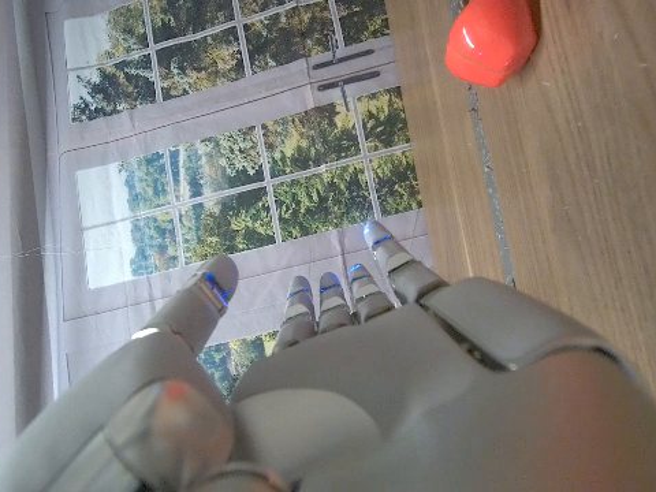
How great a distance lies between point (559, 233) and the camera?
0.758ft

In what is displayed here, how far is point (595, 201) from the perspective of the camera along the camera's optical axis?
196 mm

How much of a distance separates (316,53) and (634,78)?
1.880ft

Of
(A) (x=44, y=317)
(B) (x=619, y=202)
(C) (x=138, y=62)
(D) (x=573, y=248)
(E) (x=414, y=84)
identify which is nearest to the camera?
(B) (x=619, y=202)

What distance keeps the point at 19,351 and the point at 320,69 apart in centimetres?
76.9

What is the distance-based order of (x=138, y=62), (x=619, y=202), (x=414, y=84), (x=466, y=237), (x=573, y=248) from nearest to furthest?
(x=619, y=202) → (x=573, y=248) → (x=466, y=237) → (x=414, y=84) → (x=138, y=62)

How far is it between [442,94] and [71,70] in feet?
2.54

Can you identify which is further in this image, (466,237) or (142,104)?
(142,104)

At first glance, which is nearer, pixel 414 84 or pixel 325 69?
pixel 414 84

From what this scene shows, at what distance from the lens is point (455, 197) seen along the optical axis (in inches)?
16.33

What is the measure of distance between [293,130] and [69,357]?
0.60m

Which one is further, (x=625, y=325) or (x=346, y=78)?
(x=346, y=78)

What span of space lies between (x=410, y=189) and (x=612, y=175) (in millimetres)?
413

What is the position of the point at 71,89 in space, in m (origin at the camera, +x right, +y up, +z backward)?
(-0.556, 0.311, -0.661)

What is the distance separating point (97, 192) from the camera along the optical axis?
0.62 meters

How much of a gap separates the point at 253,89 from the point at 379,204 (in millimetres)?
337

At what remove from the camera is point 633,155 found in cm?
16.7

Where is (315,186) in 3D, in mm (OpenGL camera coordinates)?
(-26, 106, -600)

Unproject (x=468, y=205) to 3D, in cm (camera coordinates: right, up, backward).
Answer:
(17.3, 4.5, -38.3)

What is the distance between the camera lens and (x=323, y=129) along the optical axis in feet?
2.00

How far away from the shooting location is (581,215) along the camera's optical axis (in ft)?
0.69

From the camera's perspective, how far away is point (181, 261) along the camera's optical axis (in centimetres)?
59.6

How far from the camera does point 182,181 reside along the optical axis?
617mm
